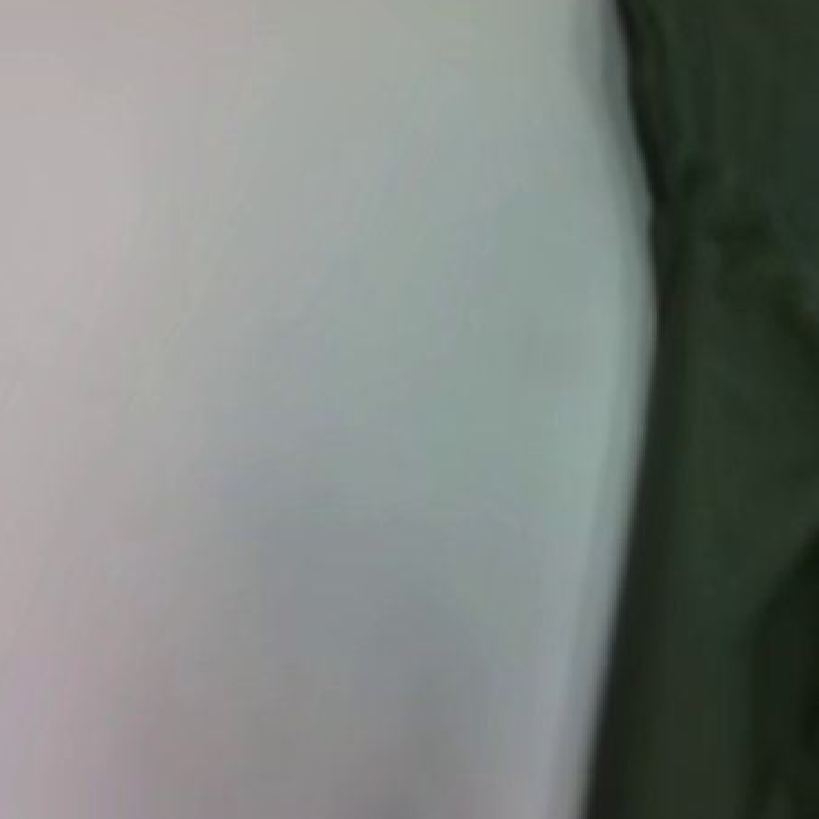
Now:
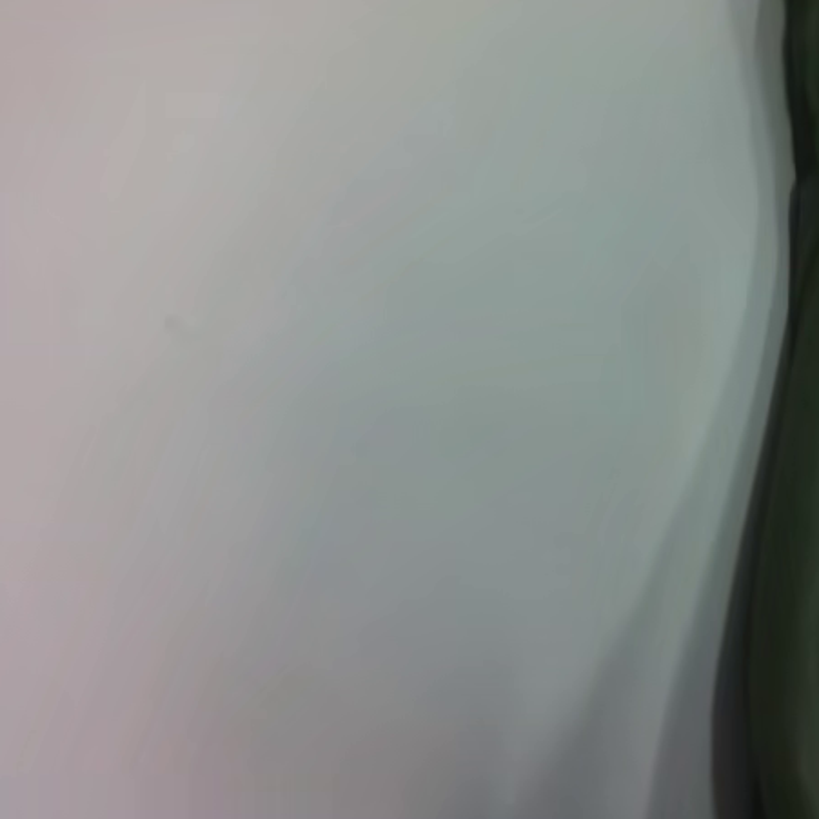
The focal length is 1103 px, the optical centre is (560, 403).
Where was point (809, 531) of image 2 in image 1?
[691, 514]
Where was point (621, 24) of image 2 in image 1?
[475, 89]
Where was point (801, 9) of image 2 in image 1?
[640, 58]
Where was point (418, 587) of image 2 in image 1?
[341, 592]
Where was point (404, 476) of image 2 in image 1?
[318, 499]
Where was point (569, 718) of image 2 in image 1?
[488, 694]
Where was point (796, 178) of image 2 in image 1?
[651, 208]
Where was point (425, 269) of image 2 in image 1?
[319, 319]
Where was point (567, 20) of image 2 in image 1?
[425, 91]
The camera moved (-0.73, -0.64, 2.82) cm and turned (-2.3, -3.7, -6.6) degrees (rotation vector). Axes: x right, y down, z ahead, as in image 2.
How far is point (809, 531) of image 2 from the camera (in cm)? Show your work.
In image 1: (691, 514)
Lens distortion: small
With the camera's turn undone = (691, 514) rotated by (2.3, 3.7, 6.6) degrees = (752, 489)
Parallax in x = 752 - 809 = -57 px
Pixels from centre = 752 - 560 = 192 px
Depth = (focal length × move right - pixels from centre × move ahead) / parallax = (1103 × (-0.73) - 192 × 2.82) / (-57) = (-805.19 - 541.44) / (-57) = -1346.63 / (-57) = 23.6 cm
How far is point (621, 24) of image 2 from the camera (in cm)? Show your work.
In image 1: (475, 89)
Lens distortion: small
With the camera's turn undone = (475, 89) rotated by (2.3, 3.7, 6.6) degrees = (585, 38)
Parallax in x = 585 - 621 = -36 px
Pixels from centre = 585 - 560 = 25 px
Depth = (focal length × move right - pixels from centre × move ahead) / parallax = (1103 × (-0.73) - 25 × 2.82) / (-36) = (-805.19 - 70.5) / (-36) = -875.69 / (-36) = 24.3 cm
